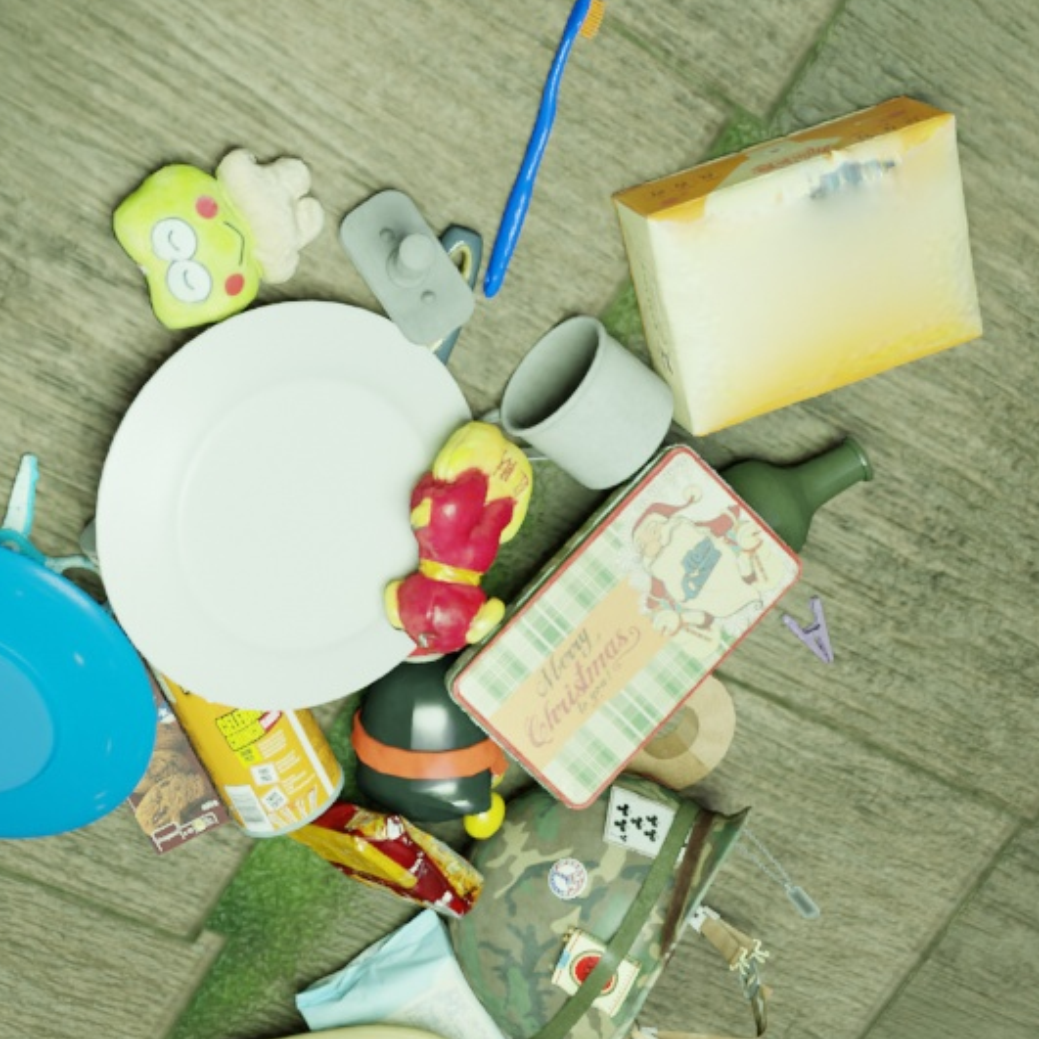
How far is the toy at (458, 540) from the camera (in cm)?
103.9
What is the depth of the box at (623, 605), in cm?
106.8
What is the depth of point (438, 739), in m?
1.073
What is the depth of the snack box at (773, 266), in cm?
107.3
